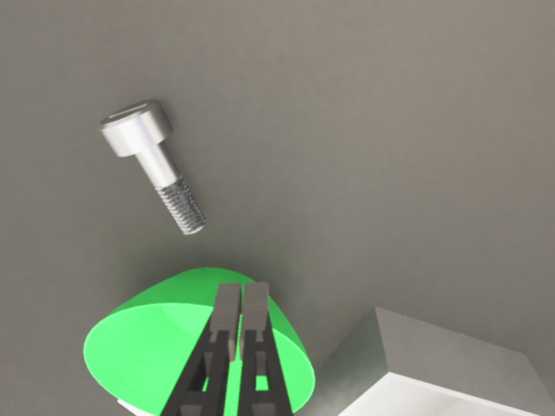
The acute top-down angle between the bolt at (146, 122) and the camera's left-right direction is 72°.
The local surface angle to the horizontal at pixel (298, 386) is 66°.
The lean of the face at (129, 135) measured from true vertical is 76°.
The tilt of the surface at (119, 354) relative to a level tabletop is 63°.
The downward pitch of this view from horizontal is 55°.
